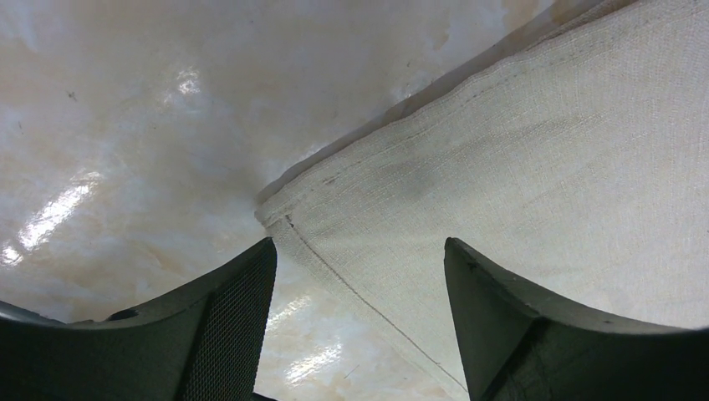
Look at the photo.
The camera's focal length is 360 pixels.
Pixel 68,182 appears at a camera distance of 5.3 in.
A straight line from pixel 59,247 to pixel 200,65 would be 4.1 in long.
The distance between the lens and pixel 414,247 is 7.5 in.
